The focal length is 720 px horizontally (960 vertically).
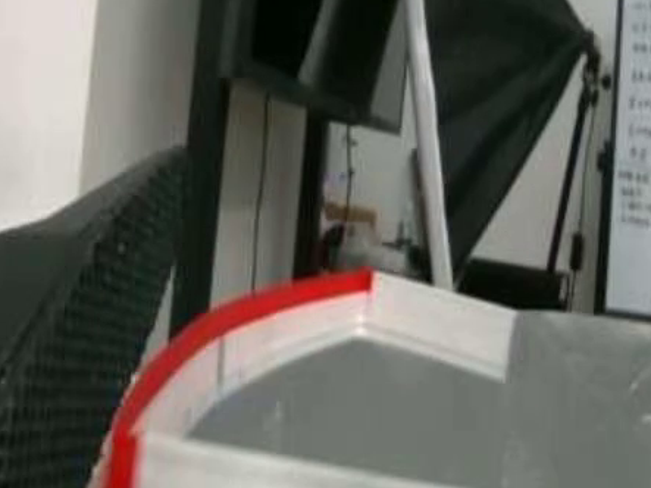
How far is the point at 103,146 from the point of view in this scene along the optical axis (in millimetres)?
866

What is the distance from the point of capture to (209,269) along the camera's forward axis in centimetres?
95.3

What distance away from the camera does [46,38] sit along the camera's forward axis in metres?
0.826

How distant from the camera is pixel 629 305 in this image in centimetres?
228.5

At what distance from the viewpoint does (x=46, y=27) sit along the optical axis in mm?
825

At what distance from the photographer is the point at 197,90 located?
91.8 centimetres

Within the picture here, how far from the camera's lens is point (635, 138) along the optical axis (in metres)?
2.225

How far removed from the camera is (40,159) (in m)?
0.837

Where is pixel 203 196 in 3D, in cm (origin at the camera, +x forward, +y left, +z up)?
(93.2, 15.1, 4.7)

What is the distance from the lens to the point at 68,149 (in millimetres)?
828
